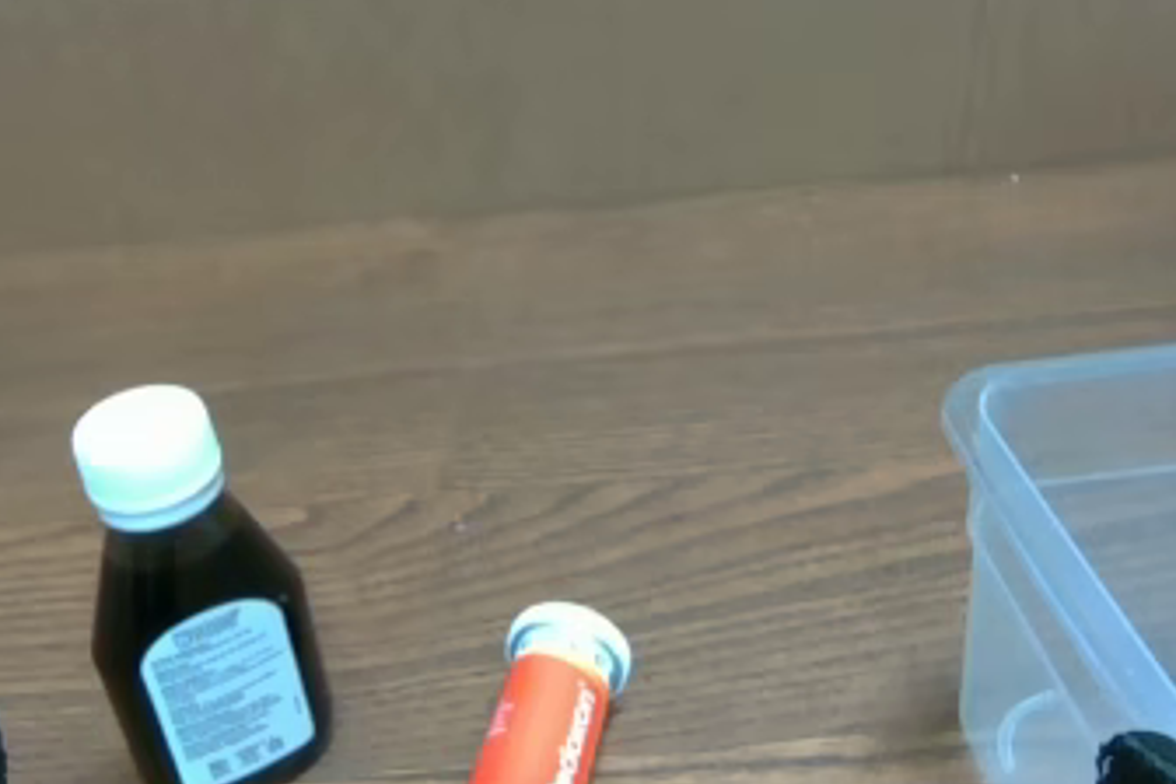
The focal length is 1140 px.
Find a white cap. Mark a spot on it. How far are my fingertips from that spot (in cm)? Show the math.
Where the fingertips would meet: at (532, 774), depth ≈ 9.5 cm
White cap: at (145, 449), depth ≈ 25.1 cm
Ahead = object depth - fingertip depth = 25.1 - 9.5 = 15.6 cm
Right of the fingertips ≈ -8.7 cm
Down from the fingertips ≈ -1.7 cm
Distance = sqrt(ahead^2 + right^2 + down^2) = sqrt(15.6^2 + (-8.7)^2 + (-1.7)^2) = 17.9 cm
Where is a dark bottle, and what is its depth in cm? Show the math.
Position in the image: (208, 652)
Edge pixels: (97, 631), (285, 556)
Span in pixels = sqrt((285 - 97)^2 + (631 - 556)^2) = 202 px
Physical span ≈ 4.6 cm
Distance from the camera = focal length * physical span / span in pixels = 1140 * 4.6 / 202 = 26.0 cm
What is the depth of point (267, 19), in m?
0.557
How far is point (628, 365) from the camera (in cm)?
46.9
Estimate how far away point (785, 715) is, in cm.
30.7
